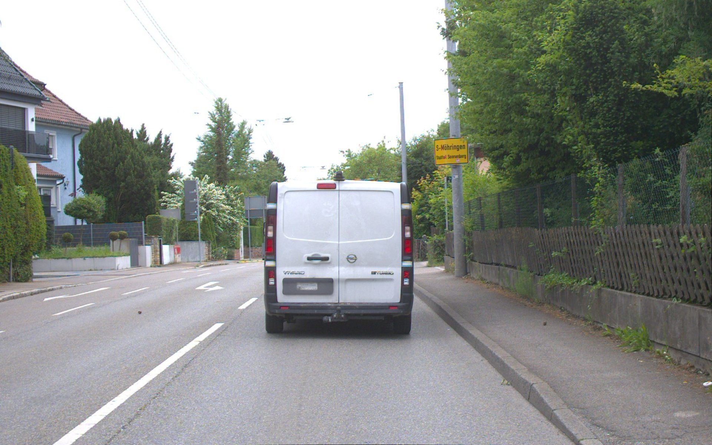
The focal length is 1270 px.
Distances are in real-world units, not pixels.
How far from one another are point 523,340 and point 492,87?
696cm

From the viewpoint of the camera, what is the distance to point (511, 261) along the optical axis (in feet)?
76.3

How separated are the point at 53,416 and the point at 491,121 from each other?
11.5 metres

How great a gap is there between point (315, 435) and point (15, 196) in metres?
25.8

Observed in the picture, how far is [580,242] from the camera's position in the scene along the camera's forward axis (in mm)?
16105

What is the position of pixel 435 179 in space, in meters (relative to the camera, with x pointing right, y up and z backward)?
(3.98, 1.87, -62.02)

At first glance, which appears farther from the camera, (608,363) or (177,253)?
(177,253)

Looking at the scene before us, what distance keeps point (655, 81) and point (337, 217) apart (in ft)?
13.6

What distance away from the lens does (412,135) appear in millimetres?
61527

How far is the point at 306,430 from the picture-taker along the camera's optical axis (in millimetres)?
8958

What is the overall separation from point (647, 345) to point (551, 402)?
2.79 m

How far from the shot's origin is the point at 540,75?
16.8 meters

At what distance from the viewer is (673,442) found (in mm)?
8144

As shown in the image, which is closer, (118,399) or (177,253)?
(118,399)

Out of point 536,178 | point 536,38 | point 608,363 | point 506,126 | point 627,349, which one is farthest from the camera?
point 536,178

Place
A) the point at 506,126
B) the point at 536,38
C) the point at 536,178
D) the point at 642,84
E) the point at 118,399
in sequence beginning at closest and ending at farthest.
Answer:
1. the point at 118,399
2. the point at 642,84
3. the point at 536,38
4. the point at 506,126
5. the point at 536,178

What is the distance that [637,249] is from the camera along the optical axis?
42.8 feet

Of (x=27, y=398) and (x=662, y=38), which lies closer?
(x=27, y=398)

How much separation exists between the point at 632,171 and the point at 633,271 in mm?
1124

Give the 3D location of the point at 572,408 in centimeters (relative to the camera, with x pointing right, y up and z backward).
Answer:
(162, -140, -941)

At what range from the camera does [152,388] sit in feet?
36.2

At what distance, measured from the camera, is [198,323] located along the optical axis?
18025 mm

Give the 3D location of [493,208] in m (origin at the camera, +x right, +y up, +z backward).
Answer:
(2.88, 0.19, -26.18)
